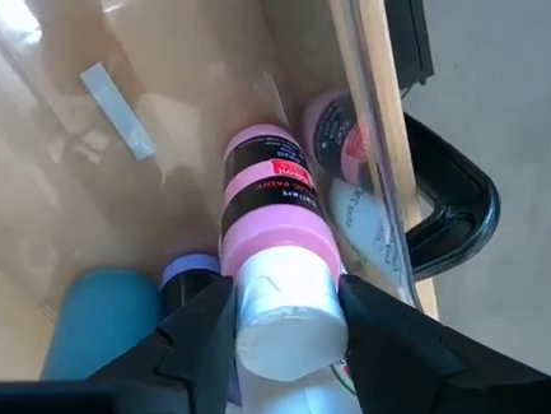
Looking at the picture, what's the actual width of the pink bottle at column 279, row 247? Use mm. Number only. 29
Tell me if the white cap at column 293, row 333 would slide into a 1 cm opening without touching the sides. No.
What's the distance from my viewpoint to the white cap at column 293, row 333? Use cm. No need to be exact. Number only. 9
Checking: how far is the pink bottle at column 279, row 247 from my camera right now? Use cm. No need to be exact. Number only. 10
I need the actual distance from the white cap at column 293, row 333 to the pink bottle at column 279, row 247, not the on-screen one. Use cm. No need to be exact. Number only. 2
